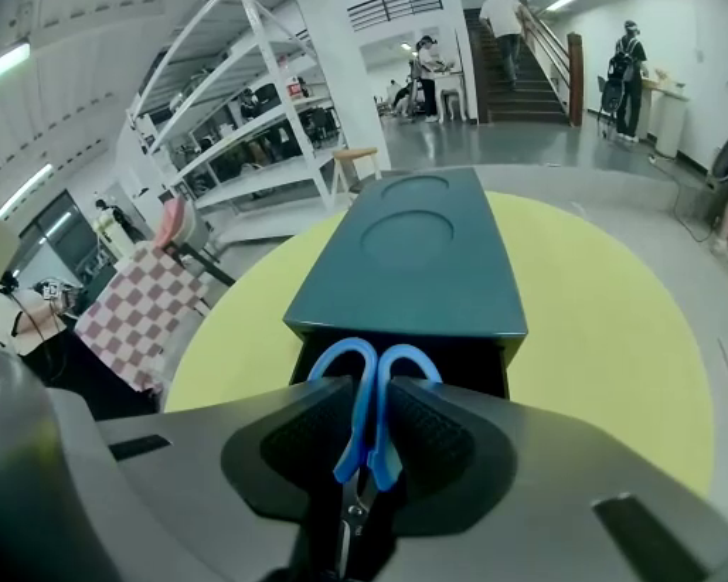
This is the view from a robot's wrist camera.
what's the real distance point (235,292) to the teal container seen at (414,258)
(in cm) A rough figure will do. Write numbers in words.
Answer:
thirty centimetres
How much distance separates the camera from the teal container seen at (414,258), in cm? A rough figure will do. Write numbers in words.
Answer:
fifteen centimetres
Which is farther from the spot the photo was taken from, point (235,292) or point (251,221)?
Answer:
point (251,221)
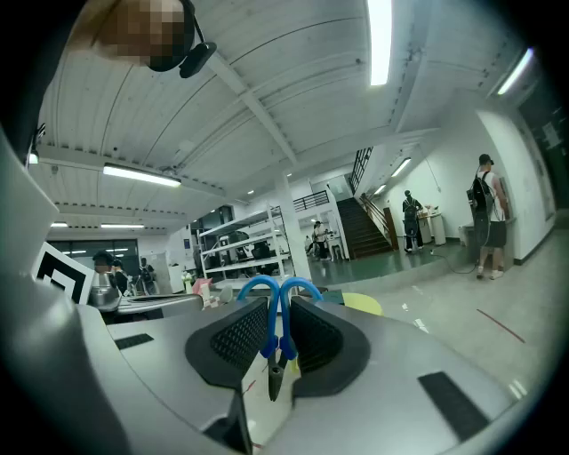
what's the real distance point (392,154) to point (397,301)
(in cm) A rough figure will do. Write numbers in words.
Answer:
three hundred forty-three centimetres
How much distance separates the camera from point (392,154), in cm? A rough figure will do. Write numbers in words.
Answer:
two hundred sixty centimetres
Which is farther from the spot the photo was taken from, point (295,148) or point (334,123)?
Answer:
point (295,148)
